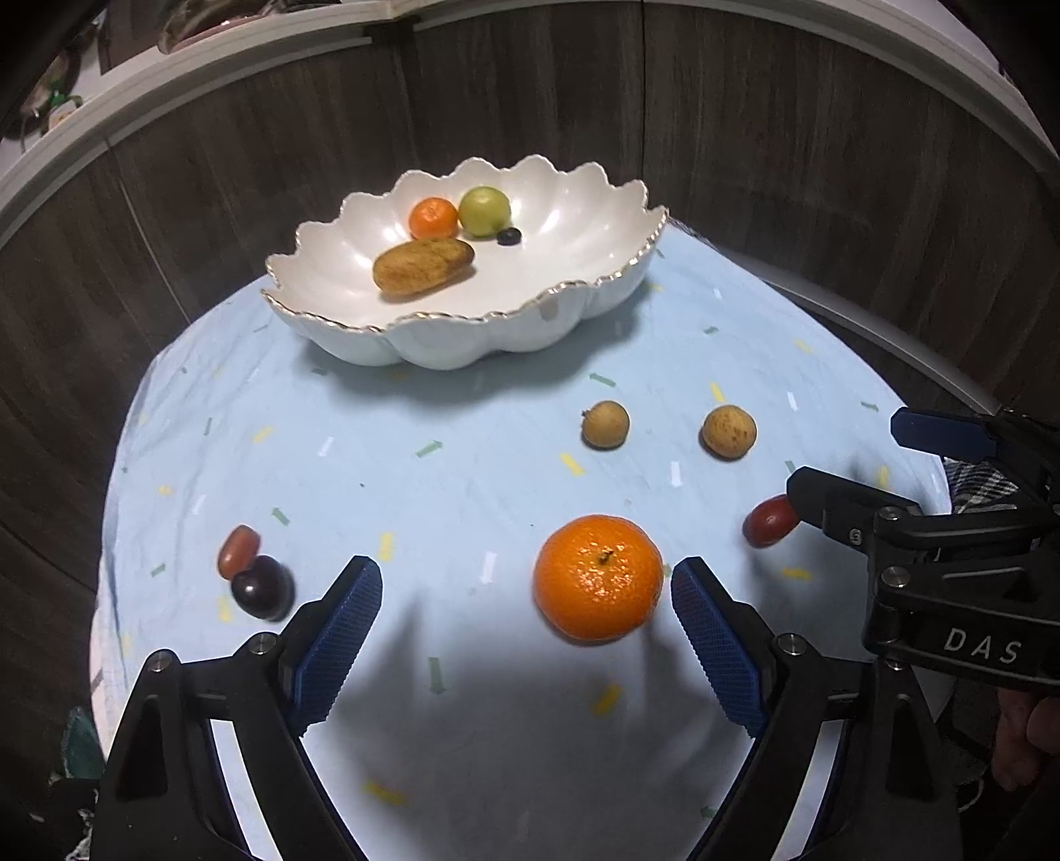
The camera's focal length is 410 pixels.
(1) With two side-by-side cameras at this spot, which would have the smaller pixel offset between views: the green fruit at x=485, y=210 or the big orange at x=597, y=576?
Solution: the green fruit
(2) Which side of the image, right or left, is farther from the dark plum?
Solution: right
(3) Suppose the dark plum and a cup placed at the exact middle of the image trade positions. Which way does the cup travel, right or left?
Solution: left
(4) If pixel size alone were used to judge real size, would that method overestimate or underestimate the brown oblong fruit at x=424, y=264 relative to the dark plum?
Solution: underestimate
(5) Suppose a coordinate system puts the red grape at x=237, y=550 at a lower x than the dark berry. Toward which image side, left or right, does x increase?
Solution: right
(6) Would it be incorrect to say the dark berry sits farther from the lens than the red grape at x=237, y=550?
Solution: no
